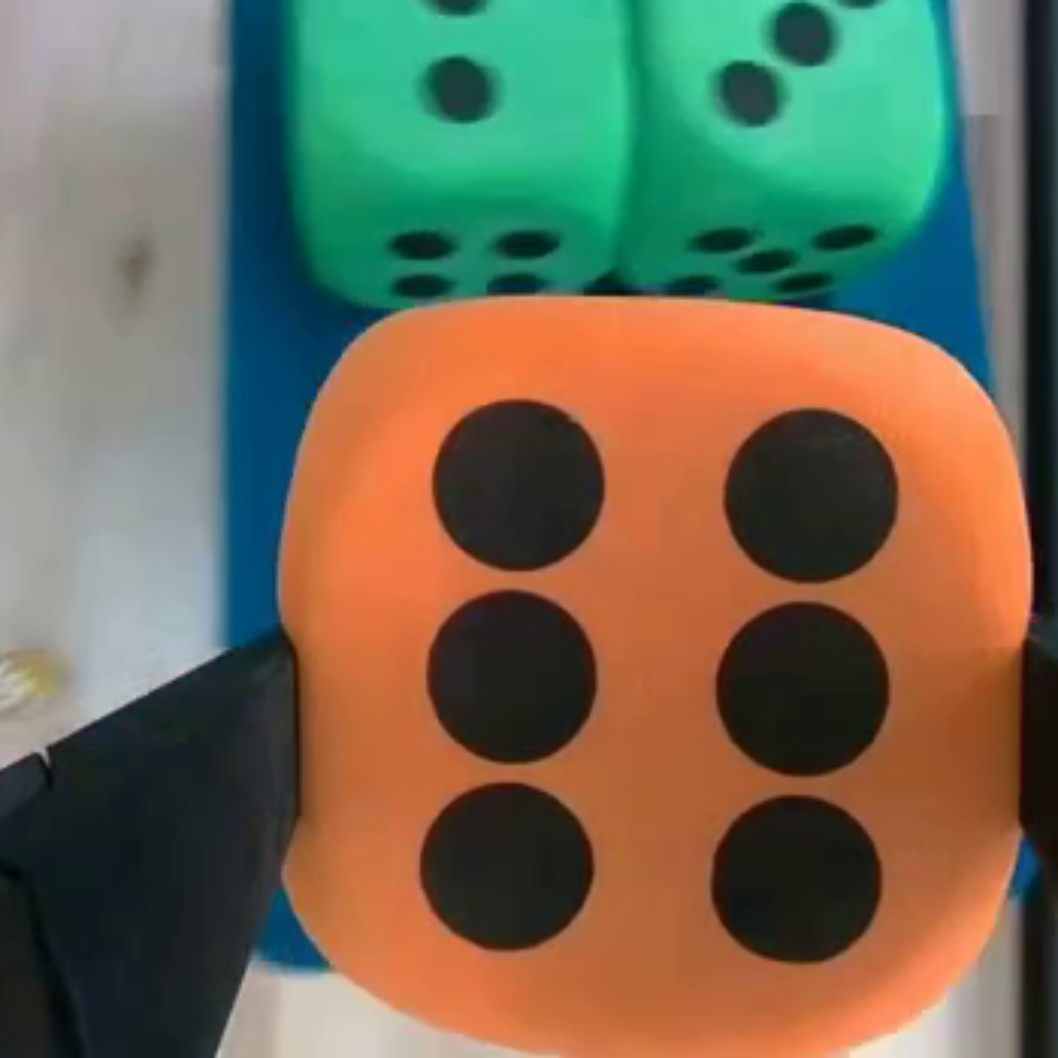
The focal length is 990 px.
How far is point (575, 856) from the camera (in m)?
0.099
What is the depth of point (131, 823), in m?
0.069
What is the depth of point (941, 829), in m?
0.099
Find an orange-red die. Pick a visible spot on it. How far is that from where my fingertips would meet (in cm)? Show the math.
Where the fingertips would meet: at (673, 675), depth ≈ 10.9 cm
Orange-red die: at (654, 548), depth ≈ 9.8 cm
Forward = object depth − fingertip depth = 9.8 − 10.9 = -1.1 cm
Right of the fingertips ≈ -0.3 cm
Down from the fingertips ≈ -1.4 cm
Straight-line distance = √(forward² + right² + down²) = √((-1.1)² + (-0.3)² + (-1.4)²) = 1.8 cm
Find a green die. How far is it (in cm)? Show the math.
Pixel: (457, 64)
Opposite edges: (291, 139), (630, 139)
Span in pixels = 630 − 291 = 339 px
Actual span ≈ 7.7 cm
Distance = focal length × actual span / span in pixels = 990 × 7.7 / 339 = 22.5 cm
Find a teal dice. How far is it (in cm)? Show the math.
Pixel: (660, 125)
Opposite edges: (291, 139), (950, 139)
Span in pixels = 950 − 291 = 659 px
Actual span ≈ 15.7 cm
Distance = focal length × actual span / span in pixels = 990 × 15.7 / 659 = 23.6 cm
